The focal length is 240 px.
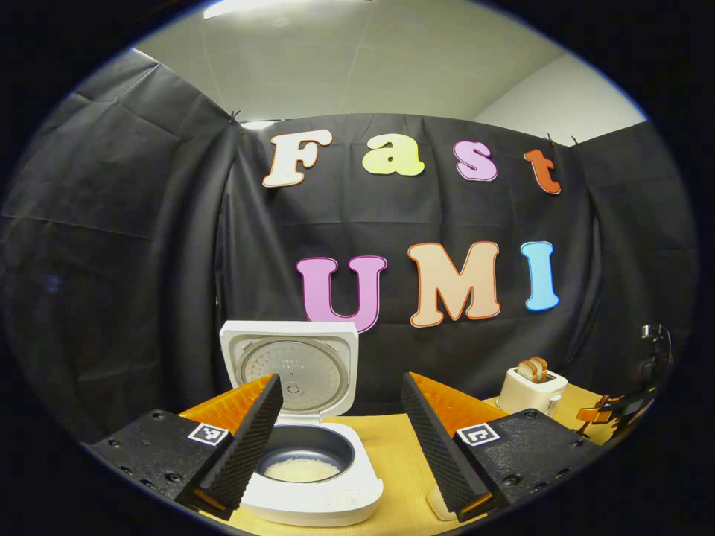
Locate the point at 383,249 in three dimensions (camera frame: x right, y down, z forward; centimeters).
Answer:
(8.6, -7.0, 76.7)

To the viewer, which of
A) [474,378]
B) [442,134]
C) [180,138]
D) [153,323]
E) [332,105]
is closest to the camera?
[153,323]

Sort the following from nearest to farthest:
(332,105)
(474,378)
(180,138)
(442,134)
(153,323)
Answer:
(153,323)
(180,138)
(474,378)
(442,134)
(332,105)

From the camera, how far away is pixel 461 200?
0.775m

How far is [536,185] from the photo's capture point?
2.510 feet

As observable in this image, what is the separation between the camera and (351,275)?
2.575 ft

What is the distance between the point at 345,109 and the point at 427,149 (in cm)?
62.7

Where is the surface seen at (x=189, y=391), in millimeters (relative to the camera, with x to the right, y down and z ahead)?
(-522, 441, 511)

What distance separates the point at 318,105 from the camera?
3.335 ft

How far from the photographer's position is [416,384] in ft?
0.414

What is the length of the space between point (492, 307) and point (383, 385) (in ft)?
1.589

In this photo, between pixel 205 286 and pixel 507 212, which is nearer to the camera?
pixel 205 286

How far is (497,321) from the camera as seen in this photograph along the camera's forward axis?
2.365 feet

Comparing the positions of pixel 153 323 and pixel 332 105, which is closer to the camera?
pixel 153 323

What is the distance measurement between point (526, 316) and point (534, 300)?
75 mm

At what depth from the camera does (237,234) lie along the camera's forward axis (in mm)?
778

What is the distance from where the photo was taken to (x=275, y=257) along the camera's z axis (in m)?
0.803

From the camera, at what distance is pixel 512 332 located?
2.330ft

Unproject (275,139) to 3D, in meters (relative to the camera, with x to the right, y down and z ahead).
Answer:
(-0.358, -0.660, 0.882)

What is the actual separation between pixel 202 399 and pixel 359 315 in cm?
63.7

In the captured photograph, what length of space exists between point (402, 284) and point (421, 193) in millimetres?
369

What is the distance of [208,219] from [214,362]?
56.7cm

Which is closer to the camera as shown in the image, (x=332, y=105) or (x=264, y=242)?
(x=264, y=242)
